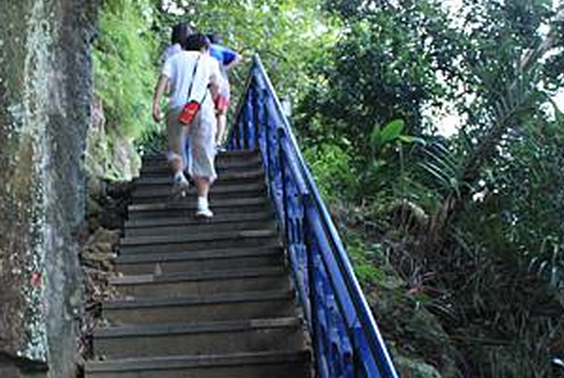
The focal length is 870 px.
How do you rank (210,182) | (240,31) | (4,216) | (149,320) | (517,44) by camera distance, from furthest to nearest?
(240,31) > (517,44) > (210,182) > (149,320) > (4,216)

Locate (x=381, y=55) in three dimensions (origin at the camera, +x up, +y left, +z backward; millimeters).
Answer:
(1383, -1032, -9118)

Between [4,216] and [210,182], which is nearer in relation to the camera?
[4,216]

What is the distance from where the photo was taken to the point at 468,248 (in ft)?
22.1

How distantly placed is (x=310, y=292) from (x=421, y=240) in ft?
10.2

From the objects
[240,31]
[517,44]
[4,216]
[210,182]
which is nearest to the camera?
[4,216]

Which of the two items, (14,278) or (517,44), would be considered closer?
(14,278)

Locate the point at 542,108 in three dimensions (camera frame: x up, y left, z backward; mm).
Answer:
(650, -2105, -7206)

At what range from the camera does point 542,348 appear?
19.0 feet

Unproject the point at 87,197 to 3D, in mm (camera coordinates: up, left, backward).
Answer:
(-64, 1477, -6493)

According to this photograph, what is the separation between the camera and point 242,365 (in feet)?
14.1

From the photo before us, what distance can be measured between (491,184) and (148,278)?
309cm

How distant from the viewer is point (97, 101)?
874 centimetres

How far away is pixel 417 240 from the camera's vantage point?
22.9 ft

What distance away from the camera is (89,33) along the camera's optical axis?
471 centimetres

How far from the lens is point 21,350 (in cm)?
374

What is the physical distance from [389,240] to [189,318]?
2.51 metres

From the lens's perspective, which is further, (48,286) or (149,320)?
(149,320)

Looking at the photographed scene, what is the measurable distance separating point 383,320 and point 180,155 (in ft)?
6.36

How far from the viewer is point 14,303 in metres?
3.74

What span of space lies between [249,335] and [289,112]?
5872 millimetres

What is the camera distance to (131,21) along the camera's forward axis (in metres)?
9.64

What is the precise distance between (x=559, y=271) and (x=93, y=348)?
325 centimetres
